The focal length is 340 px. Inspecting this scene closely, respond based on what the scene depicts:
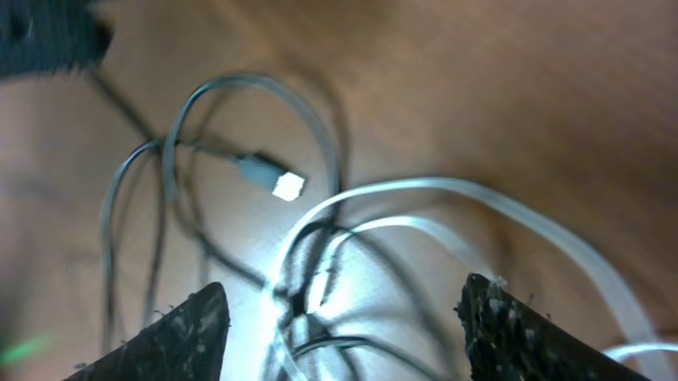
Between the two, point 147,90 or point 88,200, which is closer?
point 147,90

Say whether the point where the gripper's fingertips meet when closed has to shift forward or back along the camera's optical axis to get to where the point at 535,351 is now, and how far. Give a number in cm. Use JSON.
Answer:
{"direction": "back", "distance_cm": 3.4}

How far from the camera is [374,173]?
7.36 inches

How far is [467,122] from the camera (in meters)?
0.17

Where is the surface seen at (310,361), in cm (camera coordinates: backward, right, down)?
(-20.0, -1.5, 10.1)

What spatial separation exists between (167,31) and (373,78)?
15.3cm

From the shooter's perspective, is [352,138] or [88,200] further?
[88,200]

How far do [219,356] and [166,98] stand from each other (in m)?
0.20

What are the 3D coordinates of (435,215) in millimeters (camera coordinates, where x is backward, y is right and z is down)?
(-176, 51, 14)

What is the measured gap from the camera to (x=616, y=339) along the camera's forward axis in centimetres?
15.0

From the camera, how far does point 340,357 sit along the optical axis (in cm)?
19.4

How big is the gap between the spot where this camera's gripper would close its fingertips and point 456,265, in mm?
99

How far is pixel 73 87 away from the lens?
0.27m

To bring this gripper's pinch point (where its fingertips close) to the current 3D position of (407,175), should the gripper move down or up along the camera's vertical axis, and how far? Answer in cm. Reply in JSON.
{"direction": "up", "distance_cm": 4.2}

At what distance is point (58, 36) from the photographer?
9.1 centimetres

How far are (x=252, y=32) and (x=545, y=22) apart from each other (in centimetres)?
16.0

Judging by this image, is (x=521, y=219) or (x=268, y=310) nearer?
(x=521, y=219)

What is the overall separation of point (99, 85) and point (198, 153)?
110mm

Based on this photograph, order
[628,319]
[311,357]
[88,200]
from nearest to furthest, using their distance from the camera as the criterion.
[628,319] < [311,357] < [88,200]

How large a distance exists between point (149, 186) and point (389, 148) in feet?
0.56

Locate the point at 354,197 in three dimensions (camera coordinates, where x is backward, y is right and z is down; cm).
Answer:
(-19.1, 1.0, 0.5)

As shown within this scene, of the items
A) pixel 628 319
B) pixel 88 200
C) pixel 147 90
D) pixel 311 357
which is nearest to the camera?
pixel 628 319

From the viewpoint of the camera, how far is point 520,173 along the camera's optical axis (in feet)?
0.54

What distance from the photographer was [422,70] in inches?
7.02

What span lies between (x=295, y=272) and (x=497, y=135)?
0.13 m

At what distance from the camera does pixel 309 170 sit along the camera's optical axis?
20.0cm

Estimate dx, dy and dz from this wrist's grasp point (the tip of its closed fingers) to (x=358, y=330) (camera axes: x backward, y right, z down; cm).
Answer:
(-9.5, 1.3, 4.4)
